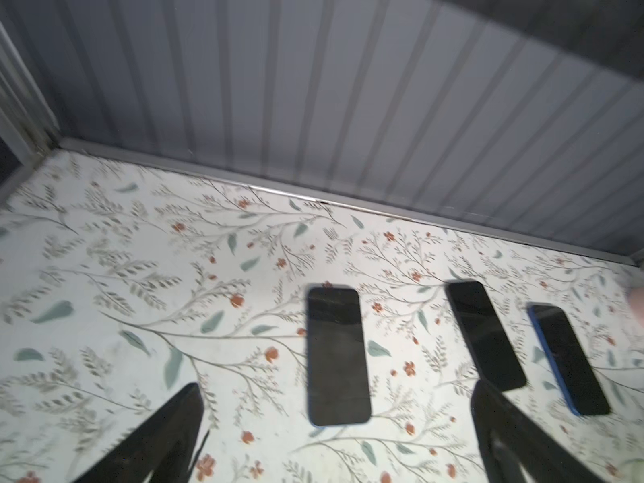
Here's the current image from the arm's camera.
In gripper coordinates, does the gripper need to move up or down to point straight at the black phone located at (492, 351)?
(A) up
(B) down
B
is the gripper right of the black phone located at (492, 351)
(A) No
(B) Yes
A
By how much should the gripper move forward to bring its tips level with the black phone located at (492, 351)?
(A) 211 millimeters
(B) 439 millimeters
A
